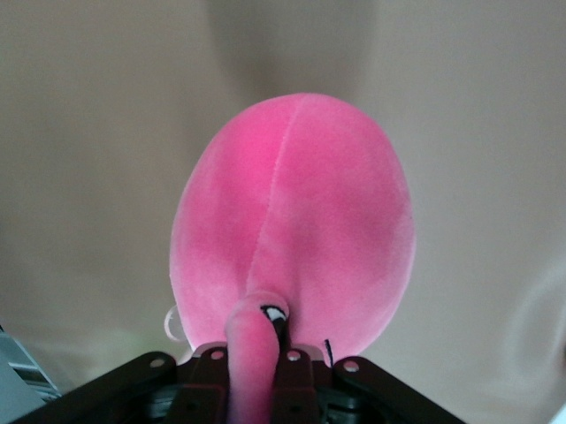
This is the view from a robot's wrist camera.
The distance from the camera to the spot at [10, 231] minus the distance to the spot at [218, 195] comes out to 434 millimetres.
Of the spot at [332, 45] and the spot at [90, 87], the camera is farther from the spot at [90, 87].
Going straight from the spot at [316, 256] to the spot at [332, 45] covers 256 millimetres.
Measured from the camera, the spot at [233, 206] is 170 millimetres away.
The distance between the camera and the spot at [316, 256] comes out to 162 millimetres.
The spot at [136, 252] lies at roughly 566 millimetres from the camera.
